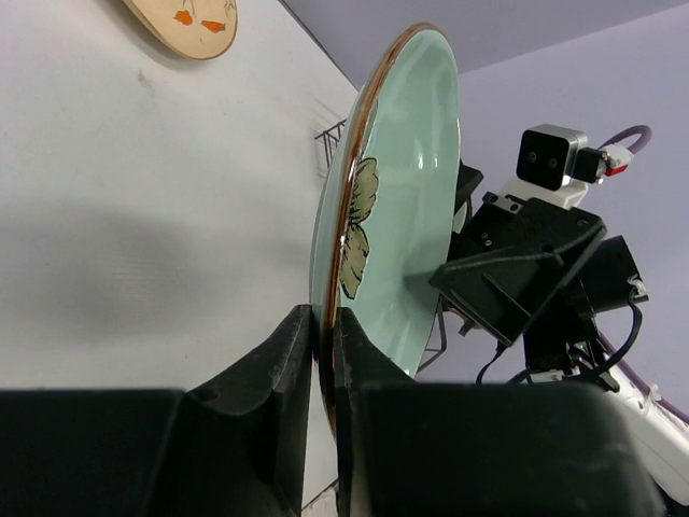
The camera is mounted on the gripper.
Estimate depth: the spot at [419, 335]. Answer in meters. 0.248 meters
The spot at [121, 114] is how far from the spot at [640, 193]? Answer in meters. 0.851 meters
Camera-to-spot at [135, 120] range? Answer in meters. 0.347 meters
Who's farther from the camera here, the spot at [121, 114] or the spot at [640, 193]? The spot at [640, 193]
